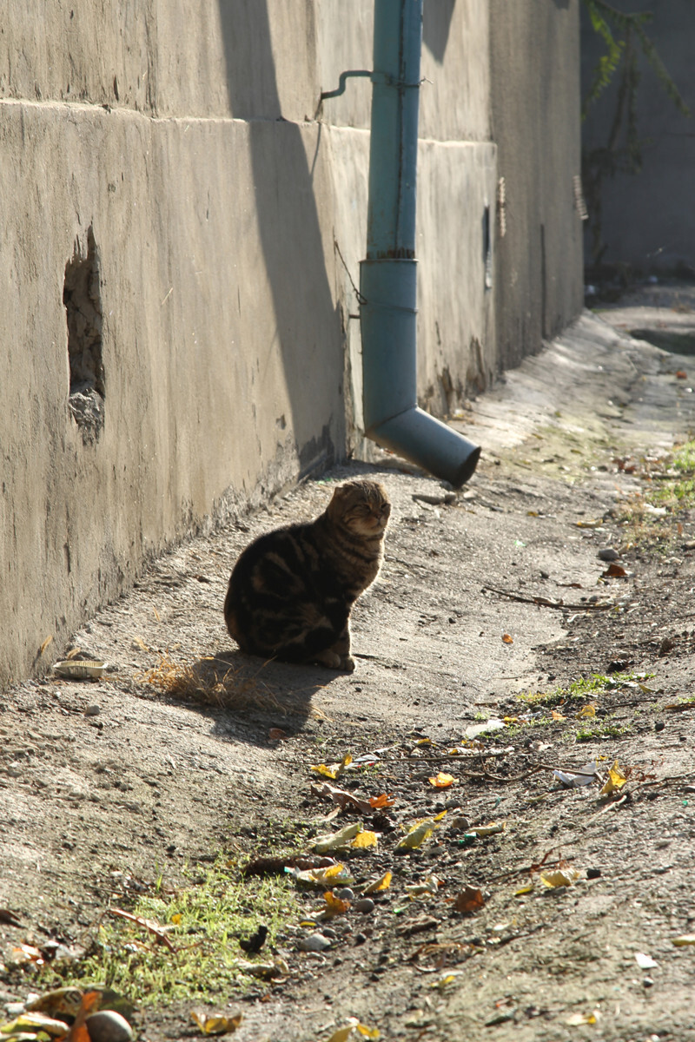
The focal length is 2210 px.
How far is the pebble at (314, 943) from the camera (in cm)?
579.7
